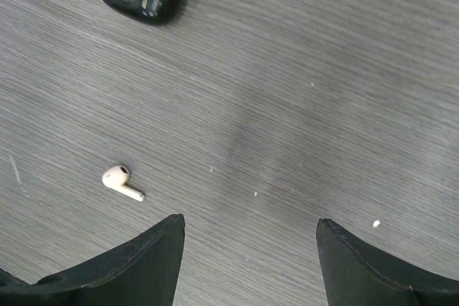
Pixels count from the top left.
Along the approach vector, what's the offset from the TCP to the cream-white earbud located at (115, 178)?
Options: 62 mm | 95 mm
62 mm

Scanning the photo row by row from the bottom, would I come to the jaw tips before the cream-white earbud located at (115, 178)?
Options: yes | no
yes

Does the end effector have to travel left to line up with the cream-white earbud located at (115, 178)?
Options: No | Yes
Yes

